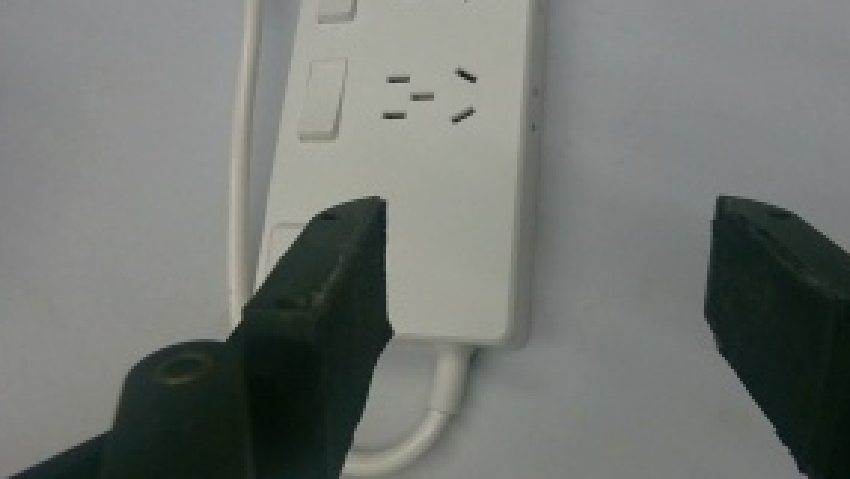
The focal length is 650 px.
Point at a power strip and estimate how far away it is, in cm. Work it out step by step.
Pixel: (411, 102)
Edge pixels: (290, 85), (539, 99)
Size in the image = √((539 - 290)² + (99 - 85)²) = 249 px
Actual size ≈ 8.7 cm
Depth = focal length · actual size / size in the image = 650 · 8.7 / 249 = 22.7 cm
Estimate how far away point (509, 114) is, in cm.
20.3
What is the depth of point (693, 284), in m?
0.20
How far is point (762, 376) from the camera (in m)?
0.09
